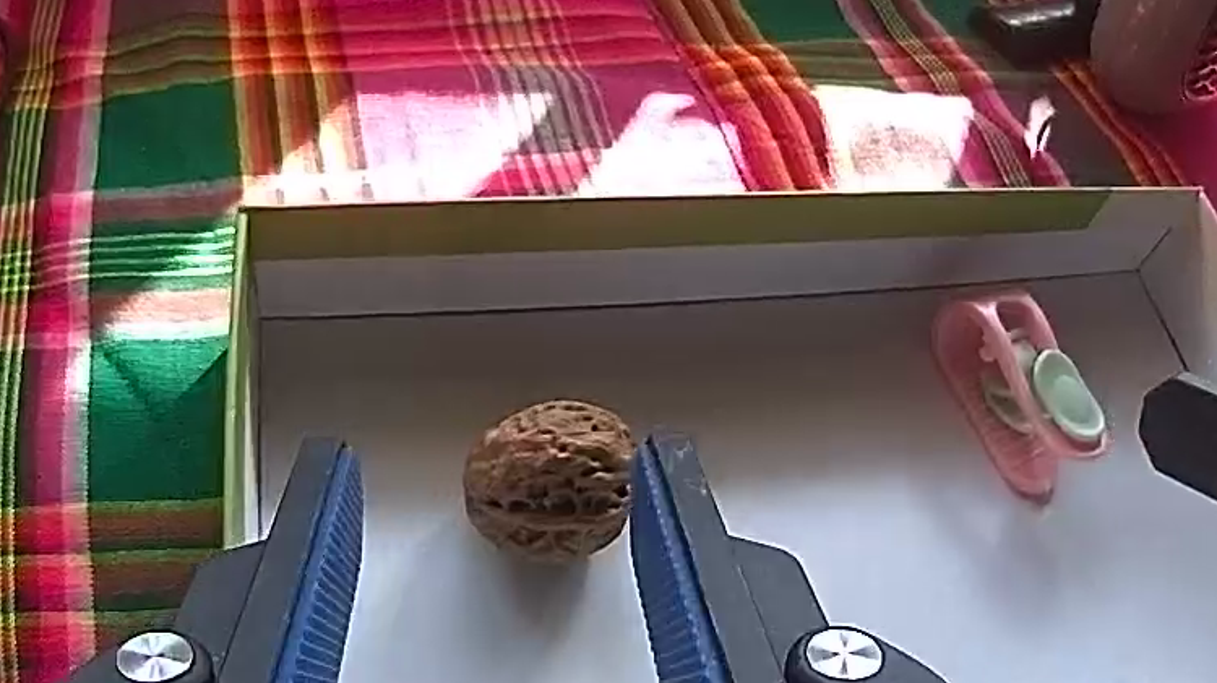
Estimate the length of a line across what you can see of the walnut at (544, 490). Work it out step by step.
Real size: about 2.8 cm
Opposite edges: (537, 559), (555, 401)
Size in the image = sqrt((555 - 537)^2 + (559 - 401)^2) = 159 px
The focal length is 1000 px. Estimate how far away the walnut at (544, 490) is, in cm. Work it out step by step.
Distance = focal length * real size / size in the image = 1000 * 2.8 / 159 = 17.6 cm
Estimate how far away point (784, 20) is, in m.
0.31
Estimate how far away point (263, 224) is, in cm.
18.4
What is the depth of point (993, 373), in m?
0.21
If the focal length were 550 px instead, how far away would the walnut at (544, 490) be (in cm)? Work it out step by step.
Distance = focal length * real size / size in the image = 550 * 2.8 / 159 = 9.7 cm
